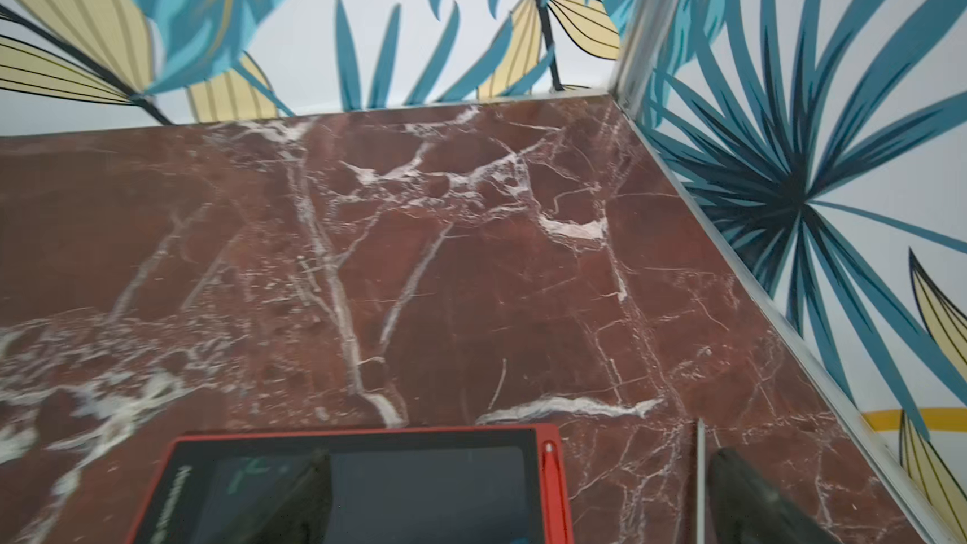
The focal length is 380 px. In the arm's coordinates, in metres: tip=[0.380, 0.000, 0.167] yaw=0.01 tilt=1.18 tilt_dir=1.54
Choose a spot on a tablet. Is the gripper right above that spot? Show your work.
Tablet: pixel (446, 512)
Where the gripper would land: (489, 541)
Offset right in the picture ≈ -0.025 m
Offset up in the picture ≈ 0.011 m
Picture right, in the arm's axes = (cos(yaw), sin(yaw)) = (cos(0.01), sin(0.01)) = (1.000, 0.010)
Picture up, in the arm's axes = (-sin(yaw), cos(yaw)) = (-0.010, 1.000)
Move = offset right · picture right + offset up · picture up = -0.025 · (1.000, 0.010) + 0.011 · (-0.010, 1.000) = (-0.025, 0.011) m
New position = tip + move = (0.380, 0.000) + (-0.025, 0.011) = (0.355, 0.011) m
Length of the move = √((-0.025)² + 0.011²) = 0.027 m
Lined up (within 0.02 m)? 0.027 ≥ 0.02, so no
